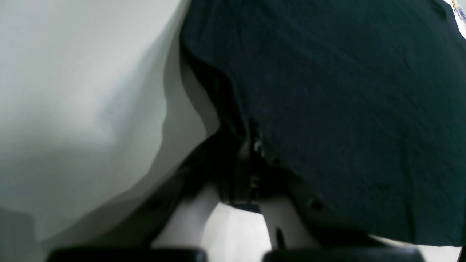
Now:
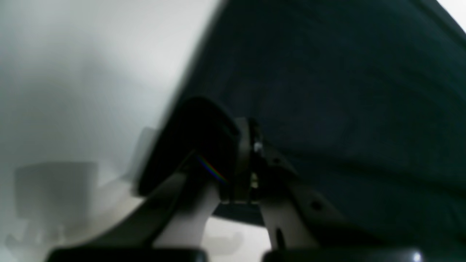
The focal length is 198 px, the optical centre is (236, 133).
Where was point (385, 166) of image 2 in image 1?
[388, 87]
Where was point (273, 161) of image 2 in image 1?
on the gripper
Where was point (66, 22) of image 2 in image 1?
out of view
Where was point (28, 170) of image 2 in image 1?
out of view
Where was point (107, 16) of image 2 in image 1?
out of view
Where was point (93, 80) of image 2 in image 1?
out of view
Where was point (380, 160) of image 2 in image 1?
[383, 80]
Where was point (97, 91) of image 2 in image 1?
out of view
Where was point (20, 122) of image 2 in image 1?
out of view
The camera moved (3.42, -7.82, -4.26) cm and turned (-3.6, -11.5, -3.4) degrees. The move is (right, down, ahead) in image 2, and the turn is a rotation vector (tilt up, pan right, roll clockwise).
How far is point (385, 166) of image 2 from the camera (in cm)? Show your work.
In image 1: (388, 87)
Lens distortion: small
Without the rotation = (388, 87) rotated by (3.6, 11.5, 3.4) degrees = (471, 75)
Shift in y = 75 - 166 = -91 px
Pixels from centre = 75 - 133 = -58 px
Depth = (focal length × move down - pixels from centre × move ahead) / shift = (198 × (-7.82) - (-58) × (-4.26)) / (-91) = (-1548.36 - 247.08) / (-91) = -1795.44 / (-91) = 19.7 cm
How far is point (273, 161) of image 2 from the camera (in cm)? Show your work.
In image 1: it moves with the camera, so can't triangulate
Depth ≈ 8.5 cm
